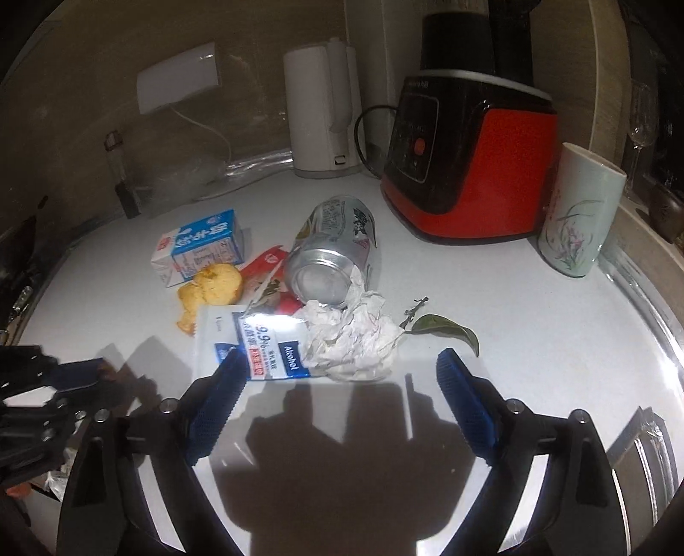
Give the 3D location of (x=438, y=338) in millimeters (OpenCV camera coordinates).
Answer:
(76, 44, 193)

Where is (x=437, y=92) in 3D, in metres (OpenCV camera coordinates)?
(0.097, -0.190, 0.202)

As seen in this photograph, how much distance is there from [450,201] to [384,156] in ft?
0.76

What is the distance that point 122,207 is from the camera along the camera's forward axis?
45.2 centimetres

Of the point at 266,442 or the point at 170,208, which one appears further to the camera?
the point at 170,208

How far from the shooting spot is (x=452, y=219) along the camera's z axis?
0.25 meters

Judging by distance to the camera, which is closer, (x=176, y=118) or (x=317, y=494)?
(x=317, y=494)

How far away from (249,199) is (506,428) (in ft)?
1.50

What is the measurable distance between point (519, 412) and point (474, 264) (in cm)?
21.2

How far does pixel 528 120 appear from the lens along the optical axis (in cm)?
18.0

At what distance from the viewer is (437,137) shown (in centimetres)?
22.2

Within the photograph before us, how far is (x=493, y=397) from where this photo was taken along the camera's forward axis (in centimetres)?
7.6

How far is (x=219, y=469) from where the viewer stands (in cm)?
12.5

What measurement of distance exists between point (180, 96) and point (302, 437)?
1.987 feet

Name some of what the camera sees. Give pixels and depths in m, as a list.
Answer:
- white counter (534,325): 0.186 m

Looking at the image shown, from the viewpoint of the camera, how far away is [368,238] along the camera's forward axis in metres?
0.21

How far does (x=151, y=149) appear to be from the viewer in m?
0.43

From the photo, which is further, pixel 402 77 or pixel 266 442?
pixel 402 77
